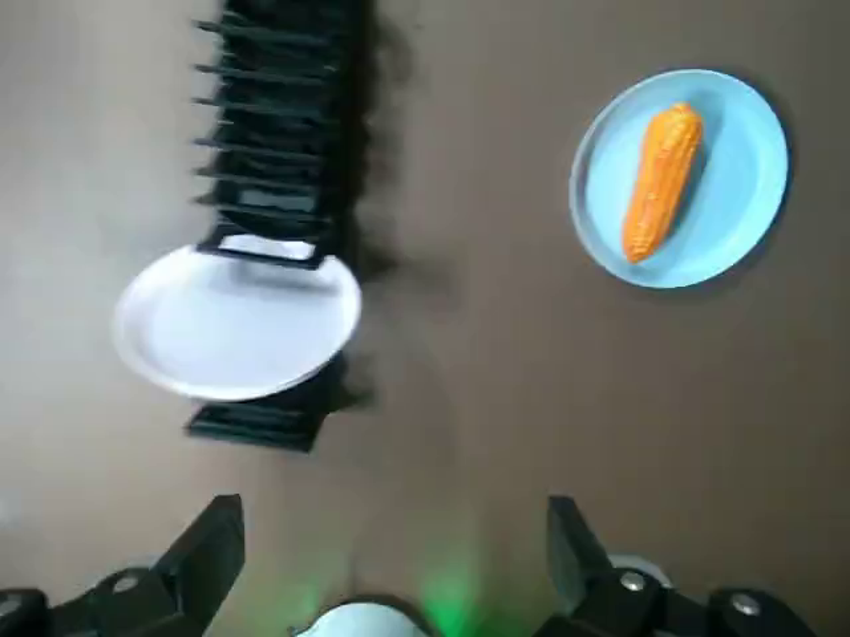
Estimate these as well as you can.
Question: The corn at column 660, row 179 is on the left or the right of the end effector?
a) right
b) left
Answer: a)

Question: Find the gripper-frame vertical offset from the pointing axis to the corn at column 660, row 179.
a) 0.14 m up
b) 0.14 m down
Answer: a)

Question: What's the approach-axis offset to the corn at column 660, row 179 from the fingertips?
a) 0.15 m
b) 0.29 m
Answer: b)

